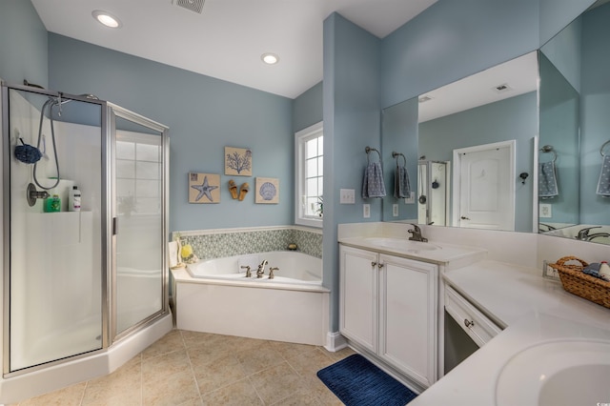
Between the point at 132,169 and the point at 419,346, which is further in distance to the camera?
the point at 132,169

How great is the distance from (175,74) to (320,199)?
84.9 inches

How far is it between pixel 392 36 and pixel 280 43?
1.00 meters

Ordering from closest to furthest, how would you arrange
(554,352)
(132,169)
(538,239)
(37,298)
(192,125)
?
(554,352) → (538,239) → (37,298) → (132,169) → (192,125)

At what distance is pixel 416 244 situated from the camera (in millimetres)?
1898

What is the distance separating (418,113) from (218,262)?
8.26 feet

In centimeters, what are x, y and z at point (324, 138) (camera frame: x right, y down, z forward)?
(16, -54, 207)

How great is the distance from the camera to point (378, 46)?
90.2 inches

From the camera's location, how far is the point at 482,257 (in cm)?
159

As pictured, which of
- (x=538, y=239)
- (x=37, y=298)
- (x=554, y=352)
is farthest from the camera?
(x=37, y=298)

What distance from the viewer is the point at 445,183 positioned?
1.86 m

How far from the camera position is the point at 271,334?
2.14 m

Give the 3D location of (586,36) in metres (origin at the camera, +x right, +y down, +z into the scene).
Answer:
(1.28, -0.76, 1.13)

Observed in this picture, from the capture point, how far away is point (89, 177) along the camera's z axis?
185 cm

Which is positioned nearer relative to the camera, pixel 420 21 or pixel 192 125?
pixel 420 21

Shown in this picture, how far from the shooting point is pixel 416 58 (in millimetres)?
2002

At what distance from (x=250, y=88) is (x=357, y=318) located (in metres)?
2.88

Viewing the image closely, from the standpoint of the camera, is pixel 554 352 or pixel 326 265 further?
pixel 326 265

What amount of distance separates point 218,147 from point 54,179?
150 cm

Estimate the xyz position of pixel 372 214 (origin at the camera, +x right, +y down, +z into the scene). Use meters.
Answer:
(0.60, 0.11, 2.21)

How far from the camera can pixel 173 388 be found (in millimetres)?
1584

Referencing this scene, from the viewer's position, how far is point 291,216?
3.46 metres

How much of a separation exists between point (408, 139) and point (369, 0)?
108 cm
